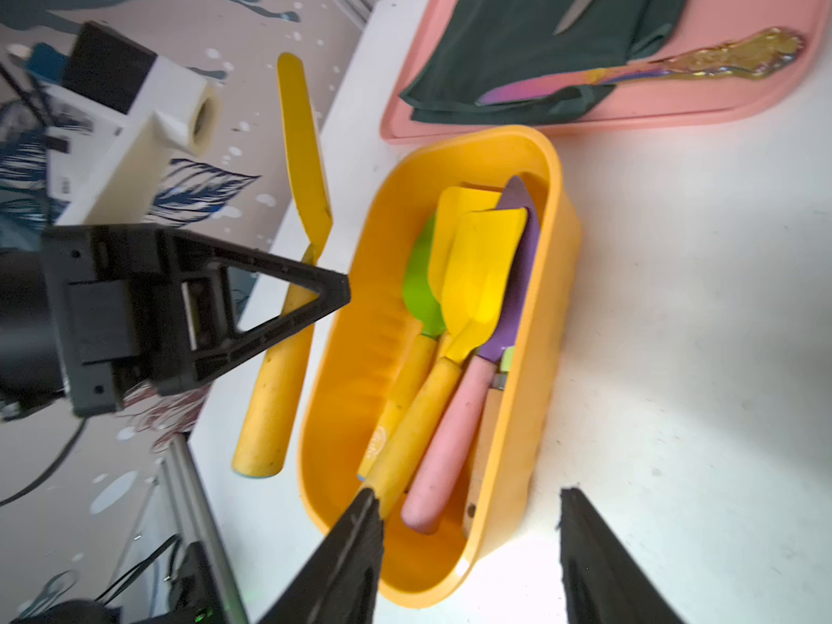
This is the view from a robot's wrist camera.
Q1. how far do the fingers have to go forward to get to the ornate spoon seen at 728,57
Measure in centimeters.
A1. 18.3 centimeters

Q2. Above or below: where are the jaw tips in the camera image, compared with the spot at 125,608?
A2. above

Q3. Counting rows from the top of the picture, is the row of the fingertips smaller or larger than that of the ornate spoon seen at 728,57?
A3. larger

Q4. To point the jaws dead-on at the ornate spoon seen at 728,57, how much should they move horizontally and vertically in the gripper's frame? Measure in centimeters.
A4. 15.1 centimeters to the right / 11.3 centimeters up

